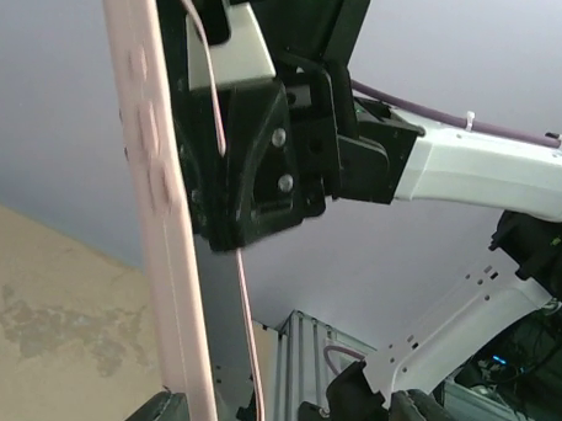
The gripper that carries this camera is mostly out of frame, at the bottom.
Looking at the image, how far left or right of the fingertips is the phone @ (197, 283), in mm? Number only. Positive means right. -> -21
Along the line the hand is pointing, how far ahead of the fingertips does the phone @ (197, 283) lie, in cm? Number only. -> 2.5
